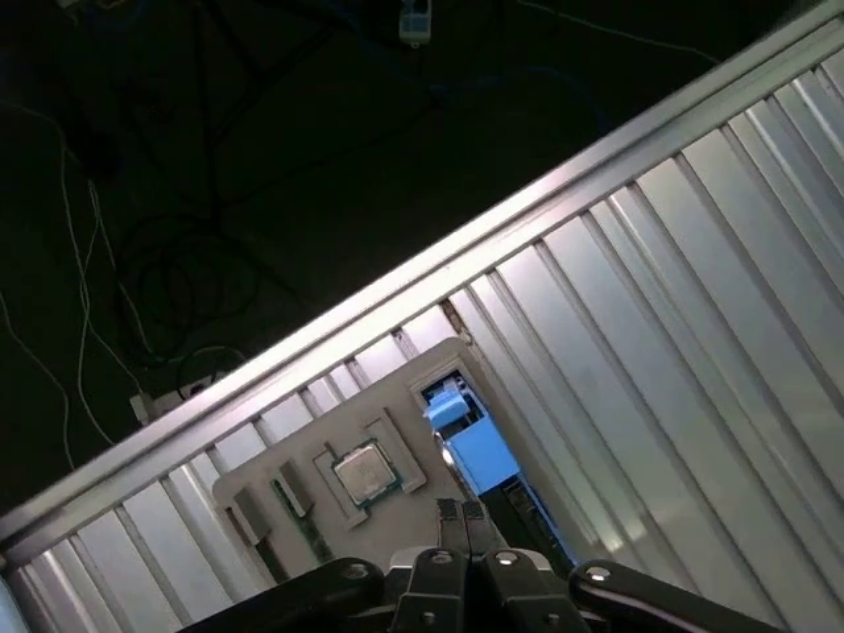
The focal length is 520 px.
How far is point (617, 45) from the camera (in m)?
1.212
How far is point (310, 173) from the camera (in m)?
1.214
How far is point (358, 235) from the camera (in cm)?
120.8
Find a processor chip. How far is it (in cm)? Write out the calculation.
Position in the image: (364, 474)
Edges: (352, 452), (378, 495)
Size in pixels = √((378 - 352)² + (495 - 452)²) = 50 px
True size ≈ 3.4 cm
Distance = focal length · true size / size in pixels = 520 · 3.4 / 50 = 35.4 cm
